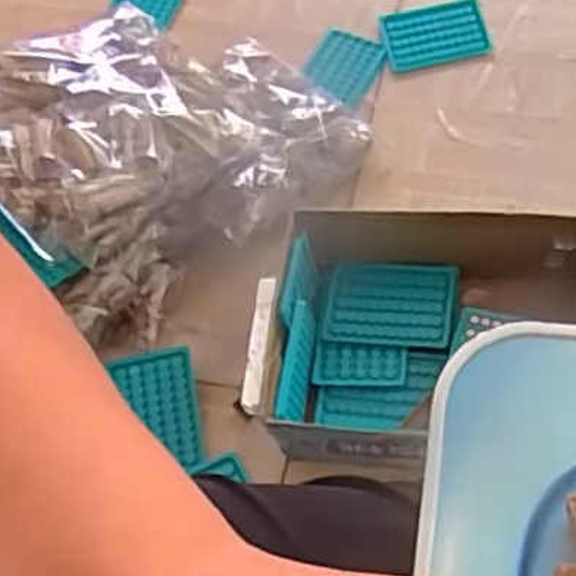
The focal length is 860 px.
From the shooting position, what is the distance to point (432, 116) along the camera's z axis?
1066 mm

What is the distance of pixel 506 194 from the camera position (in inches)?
39.53

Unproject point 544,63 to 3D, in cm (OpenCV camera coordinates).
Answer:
(33.3, -28.9, 108.5)

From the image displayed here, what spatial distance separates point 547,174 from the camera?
1.006m

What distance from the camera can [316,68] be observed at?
3.859ft

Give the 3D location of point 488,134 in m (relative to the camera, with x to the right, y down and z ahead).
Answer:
(0.251, -0.190, 1.047)

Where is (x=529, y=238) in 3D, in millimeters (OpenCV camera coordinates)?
(241, -49, 831)

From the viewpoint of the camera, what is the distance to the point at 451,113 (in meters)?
1.068

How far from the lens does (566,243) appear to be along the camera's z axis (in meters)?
0.822

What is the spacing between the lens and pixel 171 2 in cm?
128.1

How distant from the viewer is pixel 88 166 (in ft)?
2.685

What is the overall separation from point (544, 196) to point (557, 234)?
0.613 ft

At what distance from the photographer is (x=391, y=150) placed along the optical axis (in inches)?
41.07
